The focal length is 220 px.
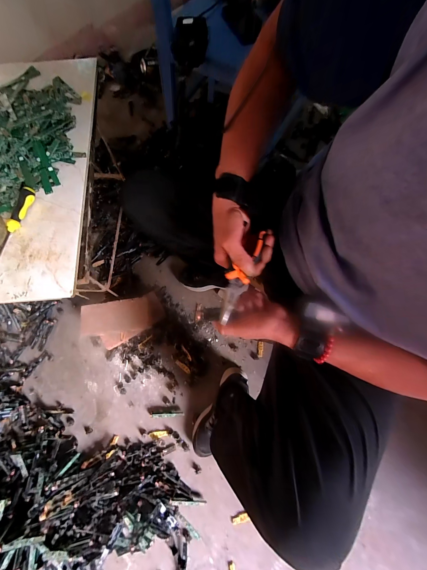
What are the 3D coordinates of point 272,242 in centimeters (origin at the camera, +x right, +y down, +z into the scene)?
(8.8, -6.7, 34.5)

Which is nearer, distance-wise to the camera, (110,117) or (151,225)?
(151,225)

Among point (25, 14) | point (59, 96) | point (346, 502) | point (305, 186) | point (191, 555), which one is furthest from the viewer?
point (25, 14)

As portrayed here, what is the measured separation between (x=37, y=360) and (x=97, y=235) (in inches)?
18.96

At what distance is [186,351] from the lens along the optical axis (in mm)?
735

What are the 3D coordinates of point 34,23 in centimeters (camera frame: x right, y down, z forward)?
(-71.7, -104.2, 80.5)

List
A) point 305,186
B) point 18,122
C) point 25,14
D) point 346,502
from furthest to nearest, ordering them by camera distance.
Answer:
point 25,14 → point 18,122 → point 305,186 → point 346,502

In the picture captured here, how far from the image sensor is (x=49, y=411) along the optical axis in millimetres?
653

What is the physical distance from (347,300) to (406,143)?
0.185 meters

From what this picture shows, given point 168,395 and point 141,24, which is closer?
point 168,395

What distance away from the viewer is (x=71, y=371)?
0.700 meters

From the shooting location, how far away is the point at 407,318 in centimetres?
27.2

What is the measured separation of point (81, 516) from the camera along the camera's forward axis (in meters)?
0.573

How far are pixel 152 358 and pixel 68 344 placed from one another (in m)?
0.286

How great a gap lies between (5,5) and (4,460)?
60.19 inches

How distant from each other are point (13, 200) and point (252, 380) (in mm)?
753

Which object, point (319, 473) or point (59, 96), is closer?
point (319, 473)

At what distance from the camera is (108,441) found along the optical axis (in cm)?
64.8

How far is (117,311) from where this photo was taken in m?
0.667

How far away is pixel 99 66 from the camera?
914mm

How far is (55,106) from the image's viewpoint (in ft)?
1.397

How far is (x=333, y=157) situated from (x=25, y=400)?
975 millimetres

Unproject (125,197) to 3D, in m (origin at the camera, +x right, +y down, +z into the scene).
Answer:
(-0.179, -0.176, 0.424)
